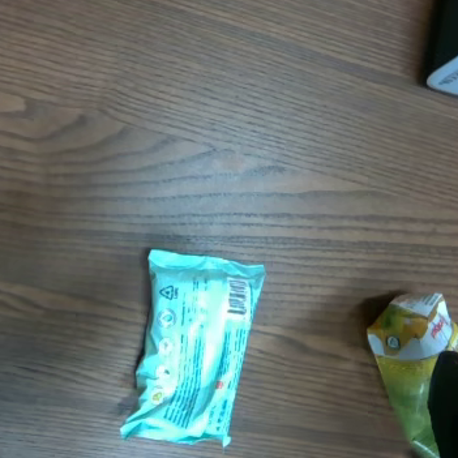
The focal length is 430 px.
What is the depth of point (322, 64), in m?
0.321
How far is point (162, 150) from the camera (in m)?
0.300
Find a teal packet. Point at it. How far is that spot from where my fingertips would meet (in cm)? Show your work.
Where the fingertips would meet: pixel (199, 374), depth ≈ 9.5 cm
Teal packet: pixel (205, 287), depth ≈ 28.7 cm
Forward = object depth - fingertip depth = 28.7 - 9.5 = 19.2 cm
Right of the fingertips ≈ 0.2 cm
Down from the fingertips ≈ 0.9 cm
Straight-line distance = √(forward² + right² + down²) = √(19.2² + 0.2² + 0.9²) = 19.2 cm
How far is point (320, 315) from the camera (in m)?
0.328
